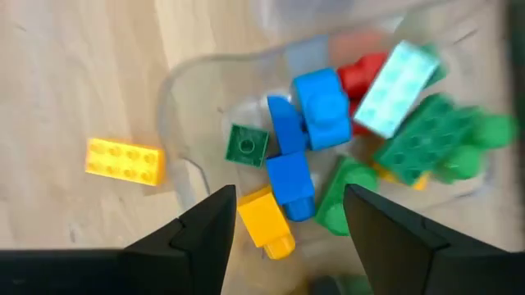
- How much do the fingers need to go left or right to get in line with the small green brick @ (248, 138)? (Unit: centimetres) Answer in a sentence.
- I'd say 2.3 cm to the left.
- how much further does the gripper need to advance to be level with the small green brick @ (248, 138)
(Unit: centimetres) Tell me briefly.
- Around 11.4 cm to go.
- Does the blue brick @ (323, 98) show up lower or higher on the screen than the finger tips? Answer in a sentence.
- The blue brick @ (323, 98) is higher in the image.
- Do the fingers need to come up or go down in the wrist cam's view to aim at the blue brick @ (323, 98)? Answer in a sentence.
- Go up.
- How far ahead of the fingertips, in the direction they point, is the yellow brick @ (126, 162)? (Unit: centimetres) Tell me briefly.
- Roughly 11.7 cm ahead of the tips.
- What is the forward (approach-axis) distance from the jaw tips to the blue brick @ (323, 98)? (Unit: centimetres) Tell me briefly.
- The blue brick @ (323, 98): 9.5 cm.
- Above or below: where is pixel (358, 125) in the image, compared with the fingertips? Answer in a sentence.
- In the image, pixel (358, 125) is above the fingertips.
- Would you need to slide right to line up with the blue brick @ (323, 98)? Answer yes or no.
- Yes.
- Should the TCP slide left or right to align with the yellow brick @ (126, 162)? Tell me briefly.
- Left, I think.
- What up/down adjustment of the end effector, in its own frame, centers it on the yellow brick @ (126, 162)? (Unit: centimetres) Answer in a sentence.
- Shift 3.7 cm down.
